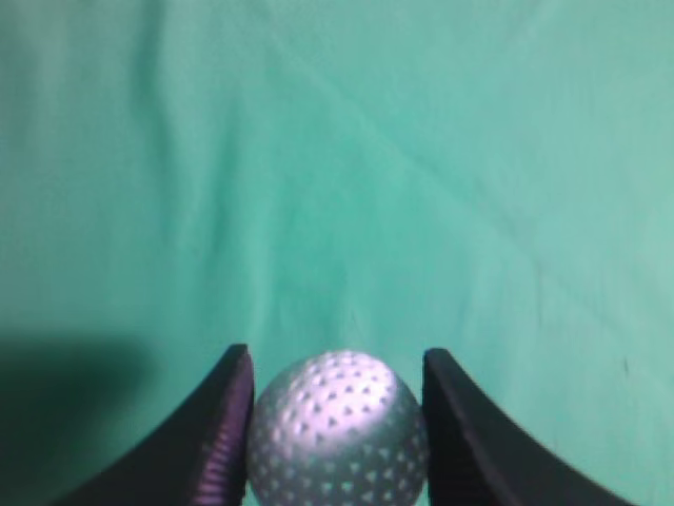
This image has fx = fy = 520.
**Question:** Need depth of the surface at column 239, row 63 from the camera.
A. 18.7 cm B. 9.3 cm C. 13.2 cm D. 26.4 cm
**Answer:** D.

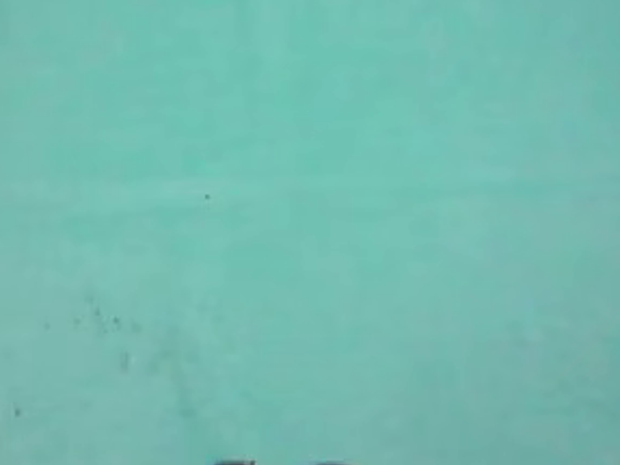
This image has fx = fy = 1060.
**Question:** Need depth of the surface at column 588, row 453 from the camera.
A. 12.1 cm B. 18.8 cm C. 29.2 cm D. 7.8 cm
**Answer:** C.

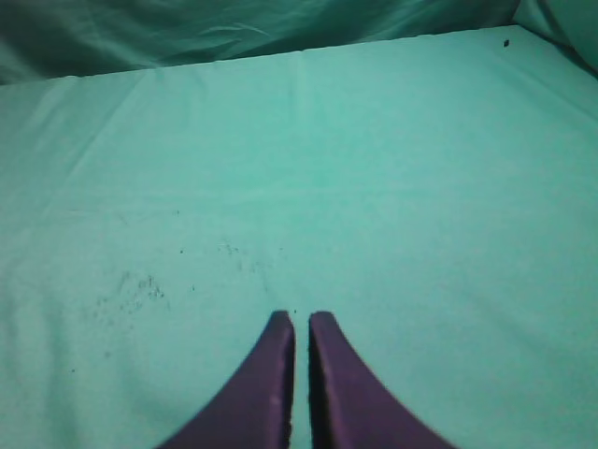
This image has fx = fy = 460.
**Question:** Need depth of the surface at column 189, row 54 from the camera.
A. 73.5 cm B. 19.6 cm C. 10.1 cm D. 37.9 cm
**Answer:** A.

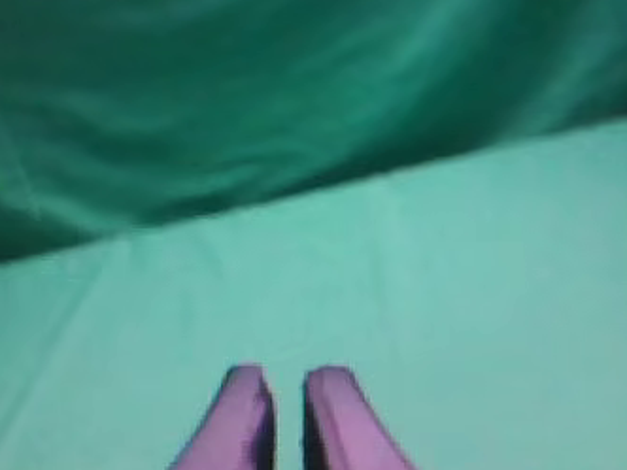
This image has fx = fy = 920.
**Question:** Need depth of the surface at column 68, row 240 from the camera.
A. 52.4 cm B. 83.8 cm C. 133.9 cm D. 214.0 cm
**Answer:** B.

